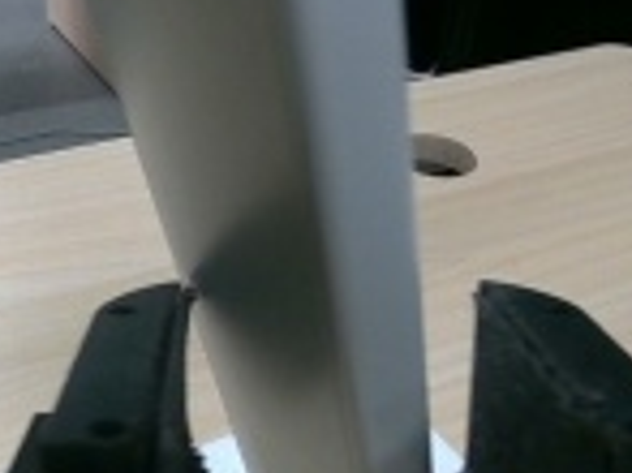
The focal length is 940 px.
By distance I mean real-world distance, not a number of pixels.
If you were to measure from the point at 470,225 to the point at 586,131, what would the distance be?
149 mm

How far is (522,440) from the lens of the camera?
0.090m

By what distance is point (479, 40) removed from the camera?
5.411ft

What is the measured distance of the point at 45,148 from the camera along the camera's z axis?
1804mm

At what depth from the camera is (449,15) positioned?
5.493 ft

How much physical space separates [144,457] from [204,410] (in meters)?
0.294

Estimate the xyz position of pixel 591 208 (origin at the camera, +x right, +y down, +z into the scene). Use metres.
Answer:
(0.147, -0.014, 0.515)

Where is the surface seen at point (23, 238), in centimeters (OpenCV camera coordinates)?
(-13.9, 0.1, 43.4)

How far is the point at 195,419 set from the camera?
350mm

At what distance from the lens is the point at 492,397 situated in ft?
0.327

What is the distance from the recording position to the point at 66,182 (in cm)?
47.9

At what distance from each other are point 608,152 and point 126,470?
21.41 inches

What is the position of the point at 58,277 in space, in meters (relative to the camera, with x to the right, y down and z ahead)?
(-0.117, 0.019, 0.414)

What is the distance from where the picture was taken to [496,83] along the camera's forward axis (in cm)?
63.9

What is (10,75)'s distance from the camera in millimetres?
2050
